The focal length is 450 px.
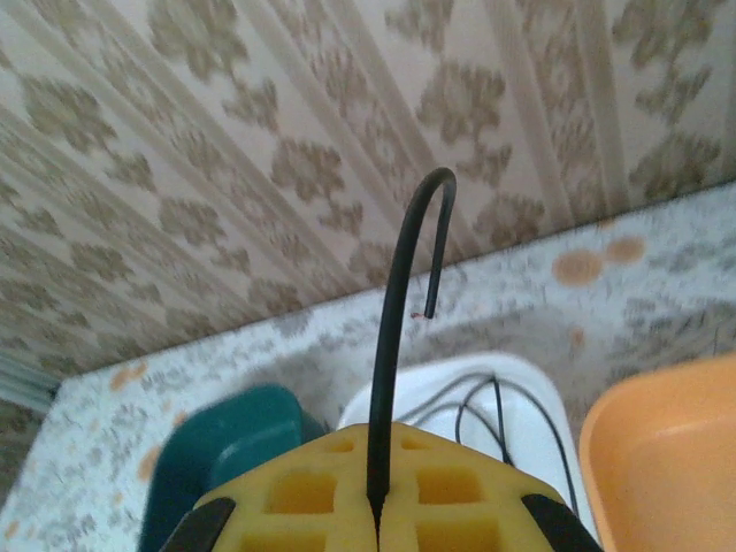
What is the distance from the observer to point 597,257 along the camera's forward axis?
38.8 cm

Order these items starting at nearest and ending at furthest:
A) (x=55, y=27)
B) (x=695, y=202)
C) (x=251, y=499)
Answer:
(x=251, y=499) < (x=55, y=27) < (x=695, y=202)

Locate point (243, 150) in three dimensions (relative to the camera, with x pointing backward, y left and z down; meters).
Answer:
(-0.377, 0.108, -0.106)

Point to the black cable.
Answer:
(396,334)

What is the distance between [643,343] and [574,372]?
5.4cm

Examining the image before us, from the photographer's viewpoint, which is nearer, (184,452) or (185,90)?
(185,90)

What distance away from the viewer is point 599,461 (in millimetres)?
265

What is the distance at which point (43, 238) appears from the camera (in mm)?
471

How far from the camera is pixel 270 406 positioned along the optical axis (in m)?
0.415

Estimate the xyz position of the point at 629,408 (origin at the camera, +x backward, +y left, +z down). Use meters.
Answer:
(-0.270, -0.157, 0.081)

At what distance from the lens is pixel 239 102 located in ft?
1.124

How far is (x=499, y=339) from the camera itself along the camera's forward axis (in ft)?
1.277

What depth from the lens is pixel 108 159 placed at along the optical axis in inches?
15.26

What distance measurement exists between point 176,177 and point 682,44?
404 mm

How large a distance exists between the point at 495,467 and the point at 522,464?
0.286 metres

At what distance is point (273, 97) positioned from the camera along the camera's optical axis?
338 mm

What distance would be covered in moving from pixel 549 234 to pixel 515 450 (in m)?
0.215

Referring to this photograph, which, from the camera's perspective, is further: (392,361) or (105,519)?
(105,519)
